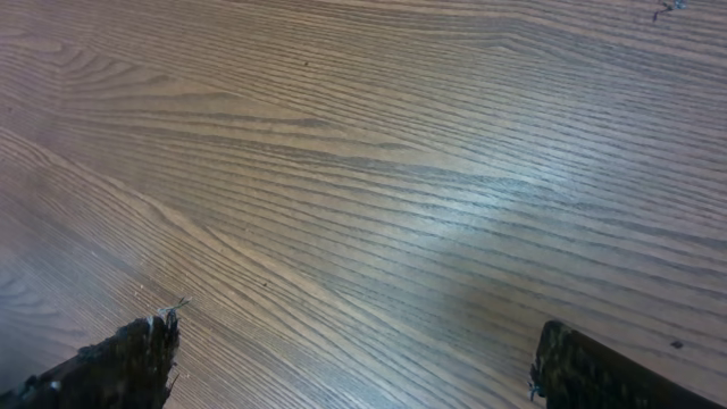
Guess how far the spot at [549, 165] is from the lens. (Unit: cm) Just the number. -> 23.2
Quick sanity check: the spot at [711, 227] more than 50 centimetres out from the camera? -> Nope.
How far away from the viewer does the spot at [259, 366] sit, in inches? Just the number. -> 11.9
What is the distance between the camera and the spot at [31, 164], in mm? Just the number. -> 441
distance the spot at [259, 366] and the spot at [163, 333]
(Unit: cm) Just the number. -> 24.3
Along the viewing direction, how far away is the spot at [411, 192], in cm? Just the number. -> 26.4
